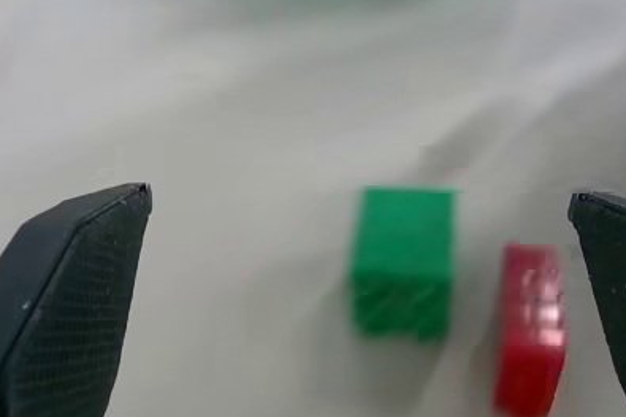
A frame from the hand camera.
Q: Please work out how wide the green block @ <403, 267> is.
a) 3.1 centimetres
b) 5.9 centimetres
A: a) 3.1 centimetres
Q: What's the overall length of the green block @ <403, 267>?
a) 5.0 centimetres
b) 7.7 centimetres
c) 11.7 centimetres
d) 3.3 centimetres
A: a) 5.0 centimetres
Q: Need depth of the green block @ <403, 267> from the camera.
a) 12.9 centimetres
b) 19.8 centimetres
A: b) 19.8 centimetres
